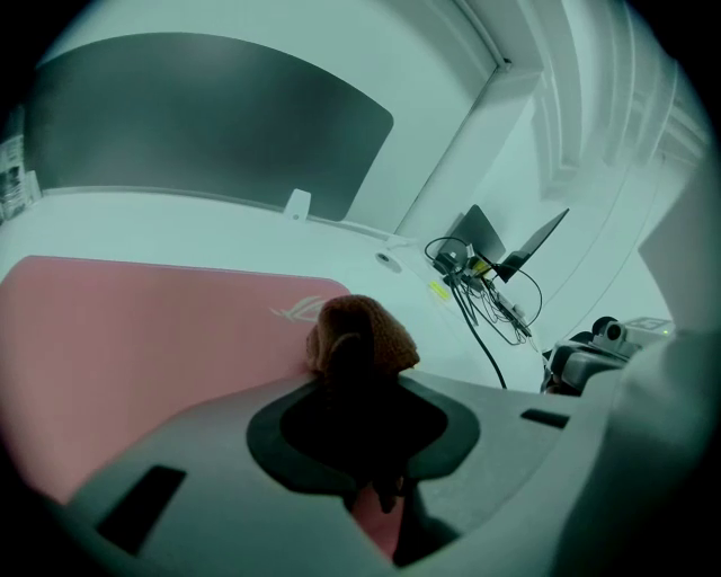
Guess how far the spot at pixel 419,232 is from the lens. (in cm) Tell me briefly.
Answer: The camera is 71.4 centimeters from the spot at pixel 419,232.
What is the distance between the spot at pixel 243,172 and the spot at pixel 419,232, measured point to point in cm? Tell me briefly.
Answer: It's about 67.8 centimeters.
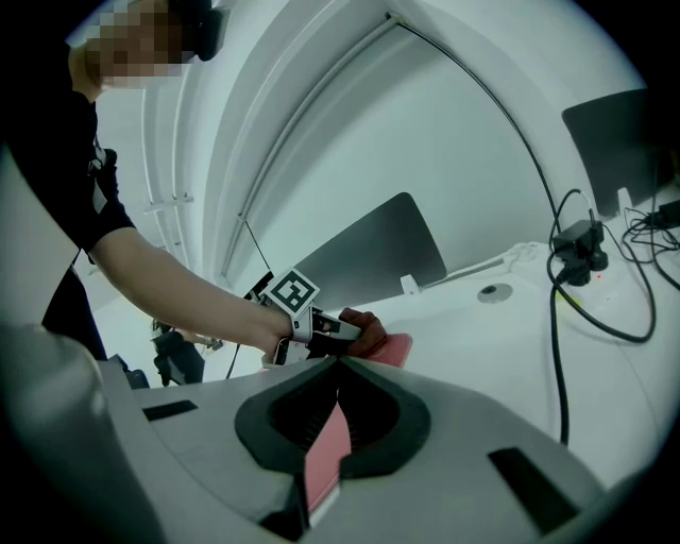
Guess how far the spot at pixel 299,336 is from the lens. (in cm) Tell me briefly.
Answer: The camera is 22.7 centimeters from the spot at pixel 299,336.
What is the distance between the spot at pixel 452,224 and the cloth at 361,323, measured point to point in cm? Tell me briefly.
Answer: It's about 51.4 centimeters.
